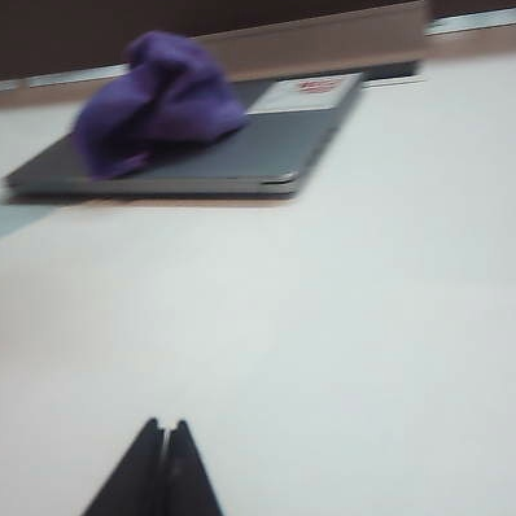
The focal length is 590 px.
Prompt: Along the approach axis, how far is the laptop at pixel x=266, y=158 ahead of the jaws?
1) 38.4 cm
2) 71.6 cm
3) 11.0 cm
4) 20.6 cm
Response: 1) 38.4 cm

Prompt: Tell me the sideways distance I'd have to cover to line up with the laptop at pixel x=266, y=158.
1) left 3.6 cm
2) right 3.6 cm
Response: 2) right 3.6 cm

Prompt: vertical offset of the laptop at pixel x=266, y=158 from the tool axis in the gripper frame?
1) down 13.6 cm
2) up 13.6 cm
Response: 1) down 13.6 cm

